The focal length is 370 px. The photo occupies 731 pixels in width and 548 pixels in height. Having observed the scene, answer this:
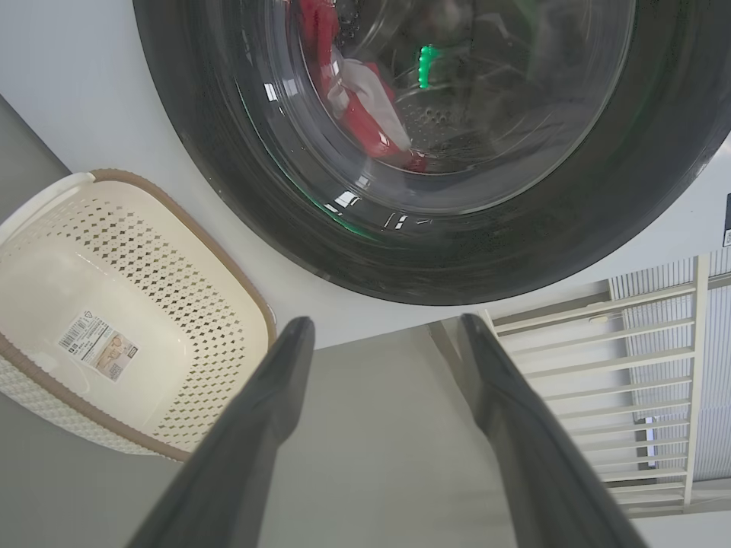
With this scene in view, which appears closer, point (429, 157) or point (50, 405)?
point (50, 405)

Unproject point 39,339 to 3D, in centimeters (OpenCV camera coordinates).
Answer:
(-36.3, 7.3, 41.9)

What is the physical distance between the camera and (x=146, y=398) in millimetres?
499

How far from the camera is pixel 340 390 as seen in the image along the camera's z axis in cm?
92.4

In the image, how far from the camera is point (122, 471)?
451mm

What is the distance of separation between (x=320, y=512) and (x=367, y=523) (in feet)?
0.613

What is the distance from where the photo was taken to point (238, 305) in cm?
54.0

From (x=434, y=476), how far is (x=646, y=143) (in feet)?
4.076

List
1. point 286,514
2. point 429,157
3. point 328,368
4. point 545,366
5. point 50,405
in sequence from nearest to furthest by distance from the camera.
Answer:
point 50,405
point 429,157
point 286,514
point 328,368
point 545,366

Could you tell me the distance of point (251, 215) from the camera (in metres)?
0.409

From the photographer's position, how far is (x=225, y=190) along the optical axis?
399 millimetres

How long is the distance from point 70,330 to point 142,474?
0.202 m

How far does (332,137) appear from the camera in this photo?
430 mm

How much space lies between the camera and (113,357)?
48.2 centimetres

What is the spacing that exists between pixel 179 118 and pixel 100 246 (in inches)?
9.26

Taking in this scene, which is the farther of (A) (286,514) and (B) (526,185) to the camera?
(A) (286,514)

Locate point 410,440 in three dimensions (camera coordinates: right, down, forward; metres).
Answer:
(0.150, 0.544, 1.170)

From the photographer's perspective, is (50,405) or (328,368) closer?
(50,405)

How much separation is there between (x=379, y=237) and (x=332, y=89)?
19.5cm

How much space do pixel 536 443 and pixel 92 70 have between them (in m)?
0.516

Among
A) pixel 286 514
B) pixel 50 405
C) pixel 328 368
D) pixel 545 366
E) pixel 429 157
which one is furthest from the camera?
pixel 545 366

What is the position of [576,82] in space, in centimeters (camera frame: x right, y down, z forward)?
(20.5, -18.5, 35.1)

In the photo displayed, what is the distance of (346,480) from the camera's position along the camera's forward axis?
0.833m
